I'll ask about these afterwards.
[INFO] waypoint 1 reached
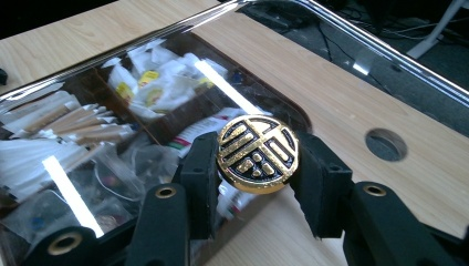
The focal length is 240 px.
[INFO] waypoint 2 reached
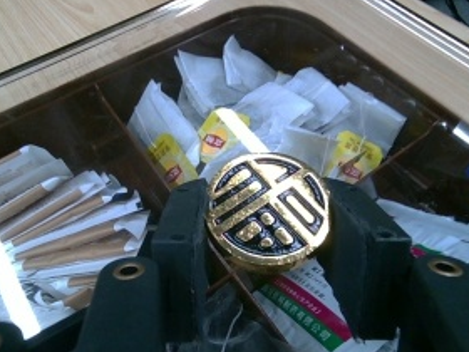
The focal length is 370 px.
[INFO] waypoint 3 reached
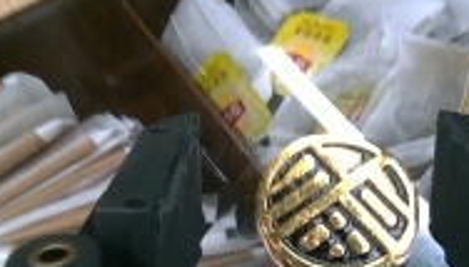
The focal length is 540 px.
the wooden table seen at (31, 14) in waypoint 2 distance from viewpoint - 32 cm
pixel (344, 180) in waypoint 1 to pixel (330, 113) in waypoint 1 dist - 27 cm
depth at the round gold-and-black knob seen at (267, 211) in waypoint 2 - 9 cm
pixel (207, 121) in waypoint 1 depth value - 27 cm
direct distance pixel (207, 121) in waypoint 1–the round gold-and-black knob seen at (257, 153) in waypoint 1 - 18 cm
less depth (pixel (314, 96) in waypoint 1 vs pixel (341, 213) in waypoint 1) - pixel (341, 213) in waypoint 1
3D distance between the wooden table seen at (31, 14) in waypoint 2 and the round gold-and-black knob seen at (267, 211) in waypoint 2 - 34 cm
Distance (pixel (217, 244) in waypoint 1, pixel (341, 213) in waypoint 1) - 15 cm
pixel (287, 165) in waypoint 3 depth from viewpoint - 13 cm
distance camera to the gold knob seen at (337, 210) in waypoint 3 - 12 cm
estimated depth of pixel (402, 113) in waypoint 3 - 16 cm
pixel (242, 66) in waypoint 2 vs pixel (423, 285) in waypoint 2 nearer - pixel (423, 285) in waypoint 2
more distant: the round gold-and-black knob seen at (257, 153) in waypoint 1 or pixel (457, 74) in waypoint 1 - pixel (457, 74) in waypoint 1
